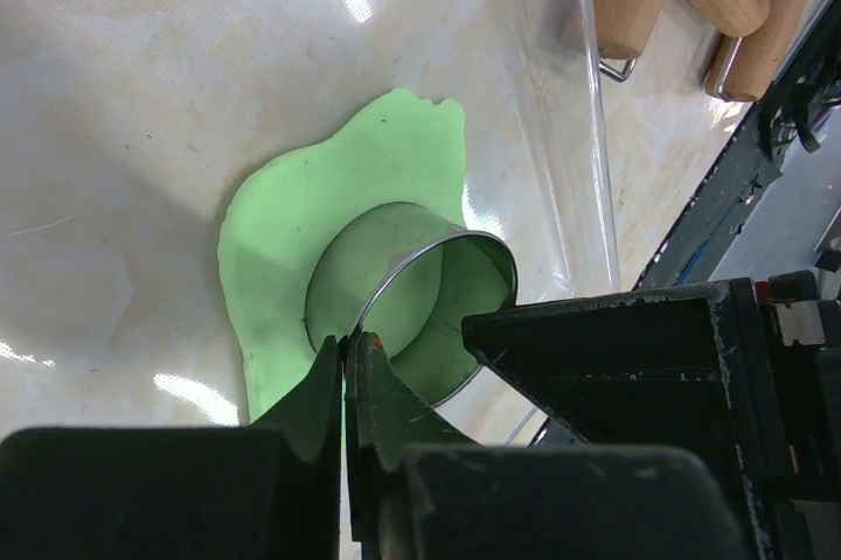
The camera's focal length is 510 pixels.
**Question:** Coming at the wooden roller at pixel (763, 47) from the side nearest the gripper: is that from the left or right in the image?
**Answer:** Left

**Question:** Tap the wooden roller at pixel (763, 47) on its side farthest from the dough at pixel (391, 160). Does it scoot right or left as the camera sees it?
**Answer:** Left

